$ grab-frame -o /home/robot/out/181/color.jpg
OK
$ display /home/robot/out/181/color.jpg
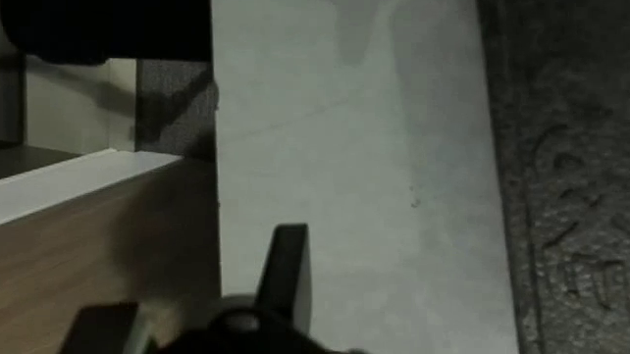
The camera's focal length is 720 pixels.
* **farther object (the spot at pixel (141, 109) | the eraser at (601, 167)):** The spot at pixel (141, 109).
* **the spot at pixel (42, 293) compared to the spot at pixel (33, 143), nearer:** The spot at pixel (42, 293).
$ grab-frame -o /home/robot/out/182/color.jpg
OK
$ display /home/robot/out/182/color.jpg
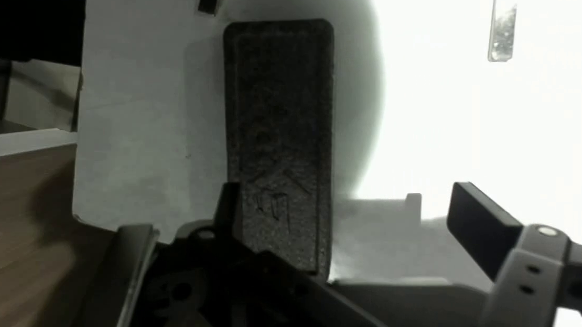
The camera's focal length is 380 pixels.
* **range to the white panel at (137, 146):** 218 mm.
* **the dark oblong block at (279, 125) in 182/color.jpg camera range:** 176 mm.
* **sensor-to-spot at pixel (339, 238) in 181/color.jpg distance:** 239 mm.
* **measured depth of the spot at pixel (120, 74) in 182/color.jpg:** 213 mm.
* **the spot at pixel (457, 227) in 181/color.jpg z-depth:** 222 mm.
